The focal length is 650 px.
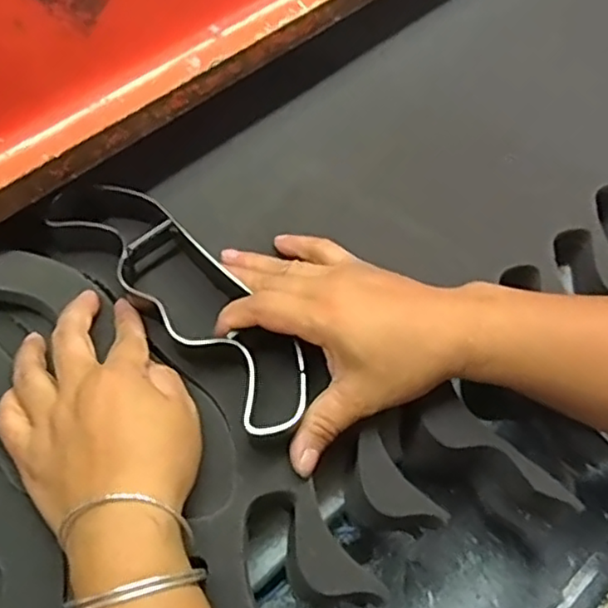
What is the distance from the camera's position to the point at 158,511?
0.305 m

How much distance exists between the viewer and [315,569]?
34.2 centimetres

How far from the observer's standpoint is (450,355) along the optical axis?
0.349 m

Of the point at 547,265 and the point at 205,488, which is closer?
the point at 205,488

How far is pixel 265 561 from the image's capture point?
398 millimetres

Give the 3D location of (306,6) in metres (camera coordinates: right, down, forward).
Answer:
(0.002, -0.206, 0.448)

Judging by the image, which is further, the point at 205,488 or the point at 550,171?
the point at 550,171

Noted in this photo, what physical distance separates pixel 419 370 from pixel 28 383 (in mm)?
216

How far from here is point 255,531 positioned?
405mm

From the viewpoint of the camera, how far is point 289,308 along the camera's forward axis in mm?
356

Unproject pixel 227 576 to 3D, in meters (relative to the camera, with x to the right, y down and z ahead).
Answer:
(-0.039, 0.140, 0.333)

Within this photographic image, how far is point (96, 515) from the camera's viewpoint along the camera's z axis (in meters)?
0.302

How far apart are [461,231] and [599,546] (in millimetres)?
226

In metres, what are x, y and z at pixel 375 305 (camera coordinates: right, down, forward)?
(0.039, 0.001, 0.356)

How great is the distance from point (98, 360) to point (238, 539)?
0.418 feet

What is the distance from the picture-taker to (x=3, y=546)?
0.340 m

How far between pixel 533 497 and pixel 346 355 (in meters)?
0.142

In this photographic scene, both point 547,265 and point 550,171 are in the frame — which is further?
point 550,171

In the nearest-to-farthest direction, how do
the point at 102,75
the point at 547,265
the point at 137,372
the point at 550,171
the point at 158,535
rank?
the point at 158,535, the point at 137,372, the point at 102,75, the point at 547,265, the point at 550,171

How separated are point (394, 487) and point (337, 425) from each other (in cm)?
4.8

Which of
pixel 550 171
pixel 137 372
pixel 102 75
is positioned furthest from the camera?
pixel 550 171

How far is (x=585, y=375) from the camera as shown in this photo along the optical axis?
13.54 inches

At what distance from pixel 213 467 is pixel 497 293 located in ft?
0.624
